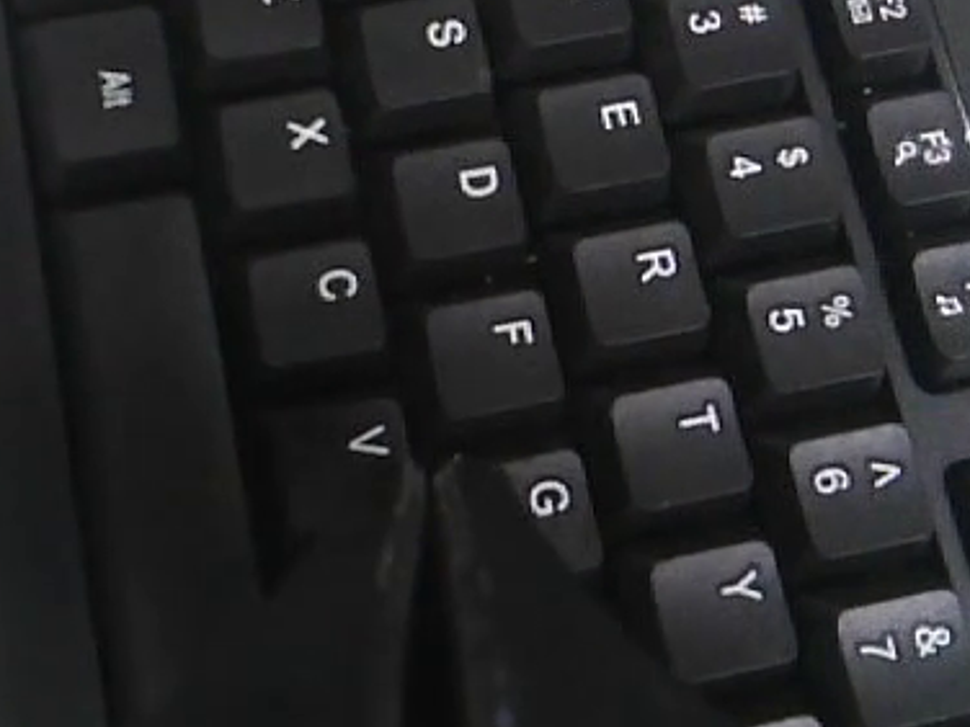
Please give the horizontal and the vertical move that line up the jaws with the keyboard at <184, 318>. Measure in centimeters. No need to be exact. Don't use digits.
Left by three centimetres, then up by two centimetres.
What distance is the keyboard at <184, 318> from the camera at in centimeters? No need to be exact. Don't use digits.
Fifteen centimetres.
